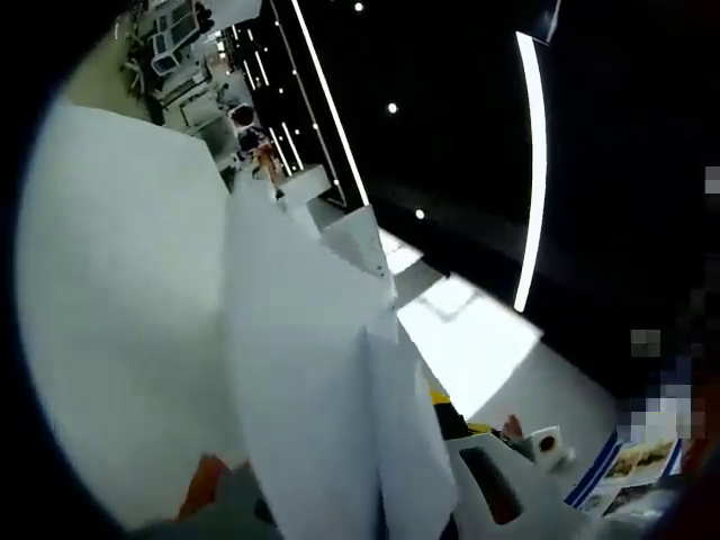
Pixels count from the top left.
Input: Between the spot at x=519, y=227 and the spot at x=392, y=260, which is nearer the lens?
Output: The spot at x=519, y=227.
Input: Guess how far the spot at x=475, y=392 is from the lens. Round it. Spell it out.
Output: Two hundred twenty-six centimetres.
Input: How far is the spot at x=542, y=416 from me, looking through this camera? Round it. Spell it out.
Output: One hundred seventy-five centimetres.
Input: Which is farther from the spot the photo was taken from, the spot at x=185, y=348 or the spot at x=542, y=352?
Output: The spot at x=542, y=352.
